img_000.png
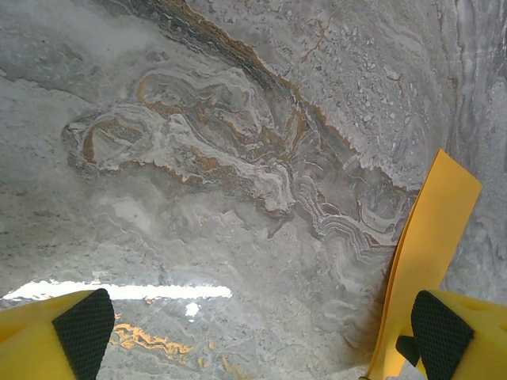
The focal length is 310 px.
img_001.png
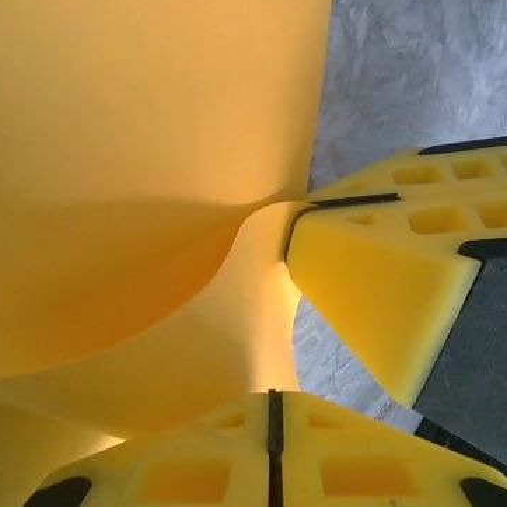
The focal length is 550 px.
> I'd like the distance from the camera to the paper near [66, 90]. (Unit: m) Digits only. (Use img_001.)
0.064
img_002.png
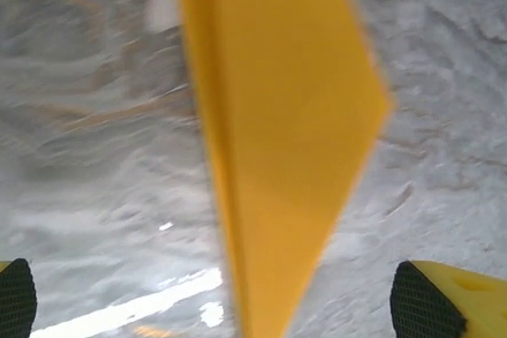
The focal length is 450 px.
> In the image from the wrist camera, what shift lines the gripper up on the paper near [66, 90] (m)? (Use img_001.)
left: 0.025, up: 0.057
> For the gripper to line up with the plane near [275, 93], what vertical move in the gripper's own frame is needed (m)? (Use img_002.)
up: 0.003
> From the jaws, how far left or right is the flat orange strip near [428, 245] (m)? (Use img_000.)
right: 0.136
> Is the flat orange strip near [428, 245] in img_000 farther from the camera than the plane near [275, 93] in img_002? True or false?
True.
